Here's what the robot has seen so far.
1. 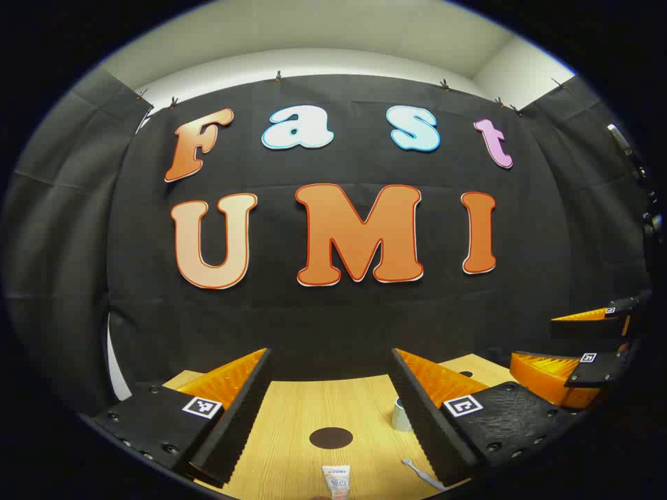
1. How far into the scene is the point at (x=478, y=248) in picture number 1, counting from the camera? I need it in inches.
approx. 24.8 inches
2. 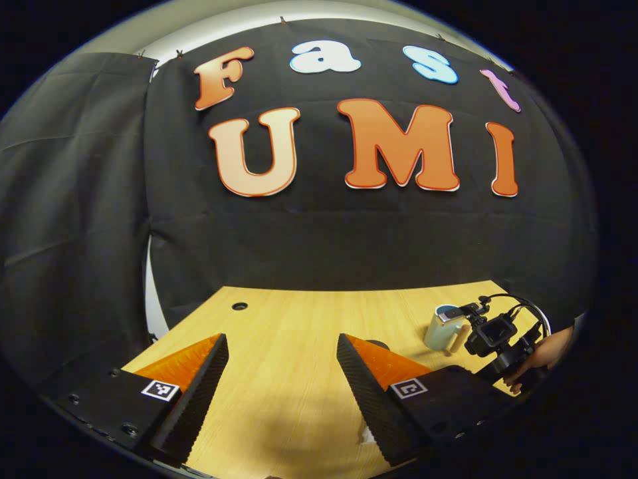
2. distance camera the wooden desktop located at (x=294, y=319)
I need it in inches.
approx. 19.8 inches
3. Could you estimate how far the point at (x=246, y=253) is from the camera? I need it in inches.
approx. 26.1 inches
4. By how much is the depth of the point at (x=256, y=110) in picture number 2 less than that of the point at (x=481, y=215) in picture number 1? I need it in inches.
4.3 inches
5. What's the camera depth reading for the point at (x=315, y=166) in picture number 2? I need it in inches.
approx. 22.4 inches
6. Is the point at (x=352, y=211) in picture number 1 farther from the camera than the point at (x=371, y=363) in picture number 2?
yes
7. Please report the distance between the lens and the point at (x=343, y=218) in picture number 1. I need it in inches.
approx. 23.5 inches
